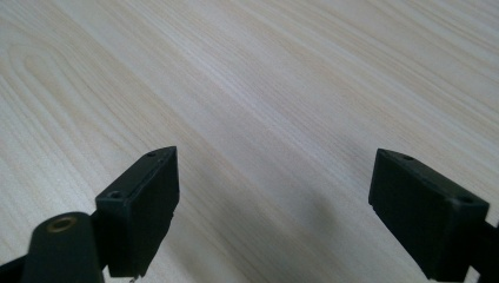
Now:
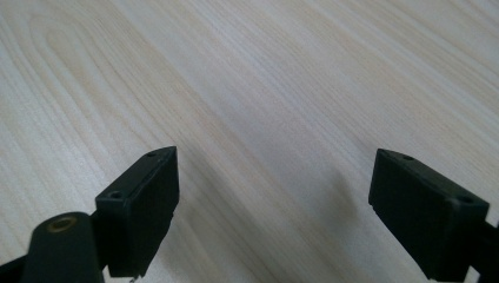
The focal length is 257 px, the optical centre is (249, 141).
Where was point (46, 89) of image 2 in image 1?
[25, 106]
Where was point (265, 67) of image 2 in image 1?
[219, 73]
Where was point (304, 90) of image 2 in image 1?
[254, 89]
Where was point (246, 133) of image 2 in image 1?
[205, 130]
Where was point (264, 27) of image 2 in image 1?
[217, 40]
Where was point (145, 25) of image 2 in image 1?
[113, 45]
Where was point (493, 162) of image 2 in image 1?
[418, 136]
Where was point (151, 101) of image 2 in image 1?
[120, 110]
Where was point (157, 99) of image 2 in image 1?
[126, 107]
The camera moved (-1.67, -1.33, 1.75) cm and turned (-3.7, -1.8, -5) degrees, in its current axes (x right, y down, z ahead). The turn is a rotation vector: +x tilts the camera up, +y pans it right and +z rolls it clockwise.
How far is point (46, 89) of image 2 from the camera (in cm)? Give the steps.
Same point in image 1: (25, 106)
Lens distortion: small
Without the rotation = (25, 106) rotated by (3.7, 1.8, 5) degrees = (41, 71)
Shift in y = 71 - 89 = -18 px
Pixels from centre = 71 - 141 = -70 px
Depth = (focal length * move down - pixels from centre * move ahead) / shift = (257 * (-1.33) - (-70) * 1.75) / (-18) = (-341.81 - (-122.5)) / (-18) = -219.31 / (-18) = 12.2 cm
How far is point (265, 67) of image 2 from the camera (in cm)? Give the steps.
Same point in image 1: (219, 73)
Lens distortion: small
Without the rotation = (219, 73) rotated by (3.7, 1.8, 5) degrees = (234, 53)
Shift in x = 234 - 265 = -31 px
Pixels from centre = 234 - 249 = -15 px
Depth = (focal length * move right - pixels from centre * move ahead) / shift = (257 * (-1.67) - (-15) * 1.75) / (-31) = (-429.19 - (-26.25)) / (-31) = -402.94 / (-31) = 13.0 cm
